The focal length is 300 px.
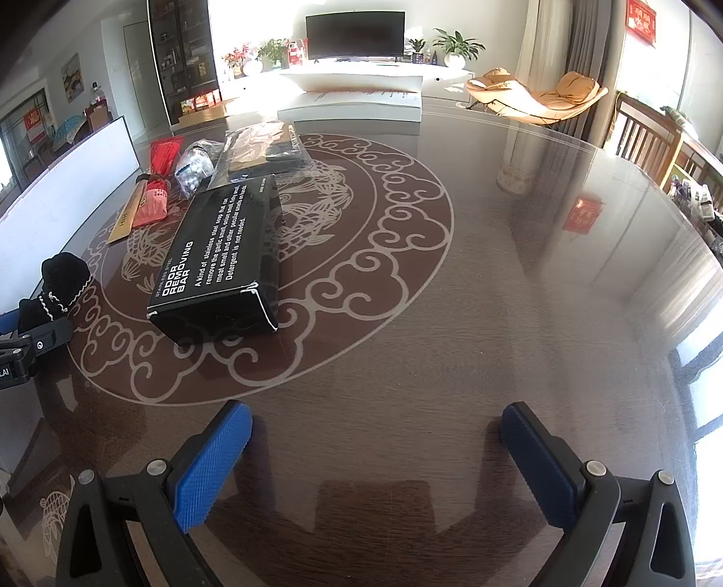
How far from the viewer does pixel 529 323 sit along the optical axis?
168mm

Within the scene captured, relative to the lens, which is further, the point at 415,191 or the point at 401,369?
the point at 415,191

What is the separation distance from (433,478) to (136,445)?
169 millimetres

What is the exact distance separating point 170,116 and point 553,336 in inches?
174.83

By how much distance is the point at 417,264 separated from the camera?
203mm

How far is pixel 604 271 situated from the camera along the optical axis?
0.200 metres

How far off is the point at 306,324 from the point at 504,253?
6.16 inches

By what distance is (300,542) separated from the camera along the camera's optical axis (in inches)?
3.75

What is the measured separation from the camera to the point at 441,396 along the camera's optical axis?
14.1 centimetres

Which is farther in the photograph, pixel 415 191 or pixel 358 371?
pixel 415 191

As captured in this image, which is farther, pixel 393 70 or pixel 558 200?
pixel 393 70

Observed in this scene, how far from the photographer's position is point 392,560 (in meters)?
0.089

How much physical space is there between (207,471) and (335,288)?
0.135m

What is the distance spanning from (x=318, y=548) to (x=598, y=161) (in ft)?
2.269

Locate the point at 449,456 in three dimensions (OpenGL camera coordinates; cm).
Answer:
(4.1, -7.6, -12.0)

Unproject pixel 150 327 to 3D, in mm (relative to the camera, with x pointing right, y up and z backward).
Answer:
(-155, -21, -176)

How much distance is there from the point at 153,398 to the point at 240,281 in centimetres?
9.7

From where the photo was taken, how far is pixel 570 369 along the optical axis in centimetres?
14.4

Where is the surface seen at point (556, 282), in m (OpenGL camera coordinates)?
(0.148, 0.011, -0.190)

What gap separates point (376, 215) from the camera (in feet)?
0.796

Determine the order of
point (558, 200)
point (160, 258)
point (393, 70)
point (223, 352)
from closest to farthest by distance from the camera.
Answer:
1. point (223, 352)
2. point (160, 258)
3. point (558, 200)
4. point (393, 70)

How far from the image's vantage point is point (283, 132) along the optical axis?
13.83 inches

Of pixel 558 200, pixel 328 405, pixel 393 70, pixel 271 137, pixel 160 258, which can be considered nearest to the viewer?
pixel 328 405
